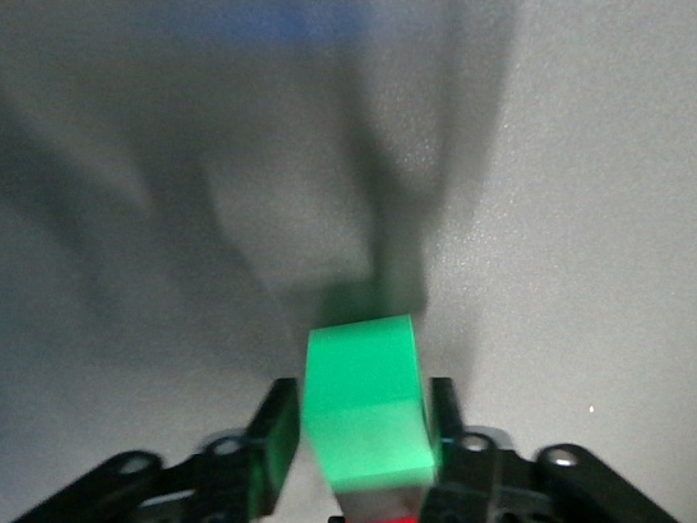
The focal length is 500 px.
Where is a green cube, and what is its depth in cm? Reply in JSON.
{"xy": [364, 413], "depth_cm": 13.4}
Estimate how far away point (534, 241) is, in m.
0.15
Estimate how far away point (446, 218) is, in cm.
14.4
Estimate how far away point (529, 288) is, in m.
0.16
